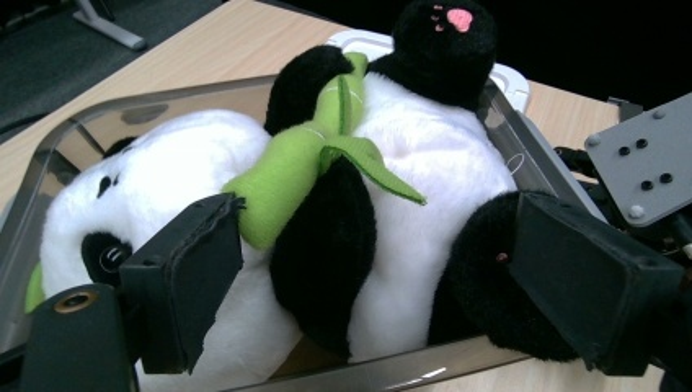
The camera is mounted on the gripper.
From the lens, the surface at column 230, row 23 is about 0.486 meters away.
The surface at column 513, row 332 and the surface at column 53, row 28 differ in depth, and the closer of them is the surface at column 513, row 332.
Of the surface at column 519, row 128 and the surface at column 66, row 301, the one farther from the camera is the surface at column 519, row 128.
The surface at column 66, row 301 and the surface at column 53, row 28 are 2.317 meters apart.
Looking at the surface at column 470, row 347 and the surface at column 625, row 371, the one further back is the surface at column 470, row 347.
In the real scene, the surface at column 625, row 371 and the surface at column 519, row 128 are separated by 0.137 meters, point to point.
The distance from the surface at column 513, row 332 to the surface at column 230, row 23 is 0.512 meters.
